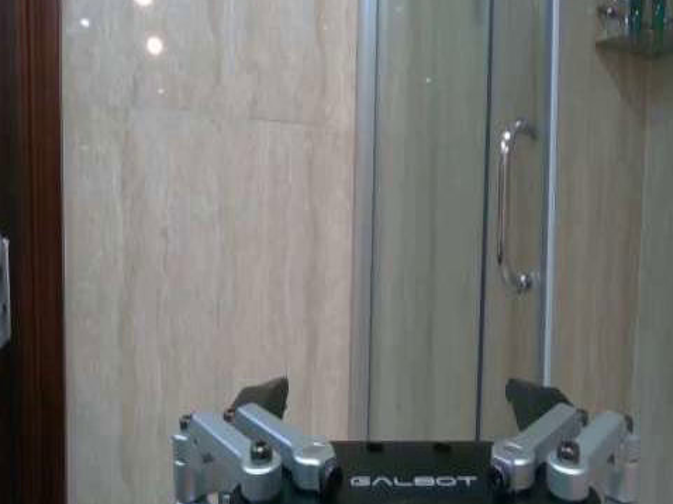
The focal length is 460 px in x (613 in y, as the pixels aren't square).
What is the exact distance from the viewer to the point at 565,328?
3.667 feet

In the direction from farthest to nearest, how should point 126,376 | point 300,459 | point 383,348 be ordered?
point 383,348, point 126,376, point 300,459

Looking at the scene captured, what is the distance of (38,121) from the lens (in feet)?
2.484

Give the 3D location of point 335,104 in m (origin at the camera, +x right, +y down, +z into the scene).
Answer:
(0.001, -0.221, 0.914)

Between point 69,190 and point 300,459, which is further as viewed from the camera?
point 69,190

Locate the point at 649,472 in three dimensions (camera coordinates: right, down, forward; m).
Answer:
(0.816, 0.431, 1.132)

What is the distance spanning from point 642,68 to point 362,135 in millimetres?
835

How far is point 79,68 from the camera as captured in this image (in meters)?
0.787

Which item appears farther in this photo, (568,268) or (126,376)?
(568,268)

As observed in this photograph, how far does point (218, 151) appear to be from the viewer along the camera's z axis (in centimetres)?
85.6

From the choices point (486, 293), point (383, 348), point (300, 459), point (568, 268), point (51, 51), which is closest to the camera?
point (300, 459)

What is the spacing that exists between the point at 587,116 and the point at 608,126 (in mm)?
74

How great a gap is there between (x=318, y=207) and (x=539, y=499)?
798mm

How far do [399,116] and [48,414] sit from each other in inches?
28.46

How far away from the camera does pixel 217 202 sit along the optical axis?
2.820 ft

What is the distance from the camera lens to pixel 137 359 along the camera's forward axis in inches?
32.91

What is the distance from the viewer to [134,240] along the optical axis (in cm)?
82.4

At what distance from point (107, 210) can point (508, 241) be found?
0.653 meters

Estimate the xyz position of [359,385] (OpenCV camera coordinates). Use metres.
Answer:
(0.050, 0.200, 0.931)

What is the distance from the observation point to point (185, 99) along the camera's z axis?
2.738 ft

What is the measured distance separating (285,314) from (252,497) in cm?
77.8

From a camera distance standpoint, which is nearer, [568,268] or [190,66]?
[190,66]

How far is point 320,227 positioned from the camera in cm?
91.8
